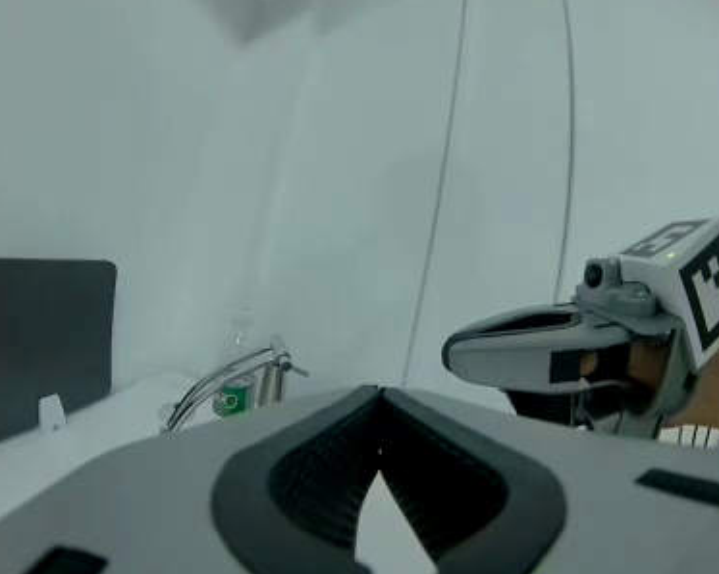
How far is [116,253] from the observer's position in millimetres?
428

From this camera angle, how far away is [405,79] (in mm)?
582

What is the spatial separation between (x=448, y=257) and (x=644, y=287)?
1.521ft

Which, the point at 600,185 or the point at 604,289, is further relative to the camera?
the point at 600,185

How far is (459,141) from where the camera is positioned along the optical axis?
1.861ft

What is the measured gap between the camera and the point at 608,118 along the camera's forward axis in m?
0.48

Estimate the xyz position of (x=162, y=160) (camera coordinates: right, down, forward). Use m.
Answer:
(-0.380, -0.231, 0.468)

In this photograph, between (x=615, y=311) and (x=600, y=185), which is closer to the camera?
(x=615, y=311)

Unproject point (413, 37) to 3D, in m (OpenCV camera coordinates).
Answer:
(0.130, -0.628, 0.570)

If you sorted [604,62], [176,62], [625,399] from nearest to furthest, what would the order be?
[625,399]
[176,62]
[604,62]

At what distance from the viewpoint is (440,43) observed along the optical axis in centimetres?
55.7

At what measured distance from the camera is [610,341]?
0.13 m

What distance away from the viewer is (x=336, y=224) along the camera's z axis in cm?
63.5

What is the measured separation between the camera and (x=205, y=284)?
2.083 feet

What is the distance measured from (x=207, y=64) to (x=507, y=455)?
74.5 cm

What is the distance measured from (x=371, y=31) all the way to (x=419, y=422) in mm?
868

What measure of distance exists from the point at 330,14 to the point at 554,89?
0.64 m

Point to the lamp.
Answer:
(278,380)
